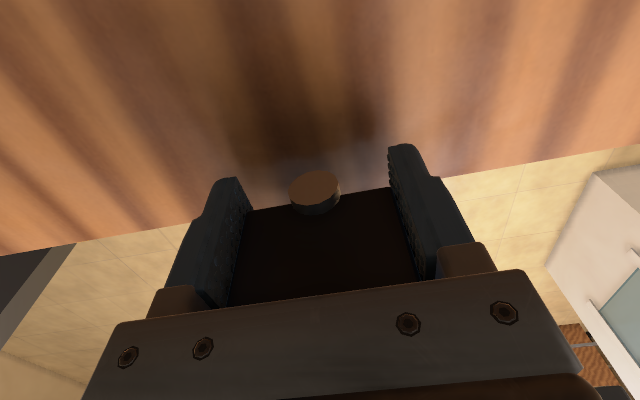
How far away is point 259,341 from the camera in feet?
0.205

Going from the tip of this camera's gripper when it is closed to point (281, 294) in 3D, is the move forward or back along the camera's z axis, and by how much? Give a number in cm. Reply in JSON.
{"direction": "back", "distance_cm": 4.0}

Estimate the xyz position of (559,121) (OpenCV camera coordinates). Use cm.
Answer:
(10.4, -3.4, 13.1)

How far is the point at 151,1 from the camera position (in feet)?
0.317

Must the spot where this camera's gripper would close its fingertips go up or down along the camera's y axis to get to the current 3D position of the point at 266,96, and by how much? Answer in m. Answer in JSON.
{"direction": "up", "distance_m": 0.039}

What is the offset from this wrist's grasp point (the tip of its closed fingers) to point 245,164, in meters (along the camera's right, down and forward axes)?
(-0.035, -0.015, 0.010)

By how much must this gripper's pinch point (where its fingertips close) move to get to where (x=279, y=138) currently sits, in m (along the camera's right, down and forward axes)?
(-0.018, -0.025, 0.001)

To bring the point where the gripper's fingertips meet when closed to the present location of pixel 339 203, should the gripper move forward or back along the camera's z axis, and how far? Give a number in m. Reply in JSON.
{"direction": "back", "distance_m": 0.018}

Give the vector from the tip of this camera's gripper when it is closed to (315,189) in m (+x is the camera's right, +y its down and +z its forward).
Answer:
(-0.001, -0.002, -0.017)

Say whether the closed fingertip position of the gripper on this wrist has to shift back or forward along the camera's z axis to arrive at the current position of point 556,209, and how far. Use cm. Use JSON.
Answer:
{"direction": "forward", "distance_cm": 128.5}

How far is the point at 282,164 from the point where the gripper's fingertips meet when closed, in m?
0.025

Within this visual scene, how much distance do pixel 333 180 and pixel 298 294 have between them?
0.046 metres

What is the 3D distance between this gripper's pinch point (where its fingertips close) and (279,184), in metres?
0.028

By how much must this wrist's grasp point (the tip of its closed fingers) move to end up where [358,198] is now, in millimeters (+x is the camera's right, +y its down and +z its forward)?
(15, 1, -18)

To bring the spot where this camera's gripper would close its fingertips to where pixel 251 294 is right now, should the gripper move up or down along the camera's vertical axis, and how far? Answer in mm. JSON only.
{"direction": "down", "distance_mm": 31}

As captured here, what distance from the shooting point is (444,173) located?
0.488 feet

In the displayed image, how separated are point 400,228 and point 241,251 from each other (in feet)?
0.183

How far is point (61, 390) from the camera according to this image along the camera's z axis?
2.715m

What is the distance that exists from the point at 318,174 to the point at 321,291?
4.9cm

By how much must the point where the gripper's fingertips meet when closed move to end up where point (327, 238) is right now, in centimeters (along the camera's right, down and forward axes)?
(0.3, 1.5, -2.9)
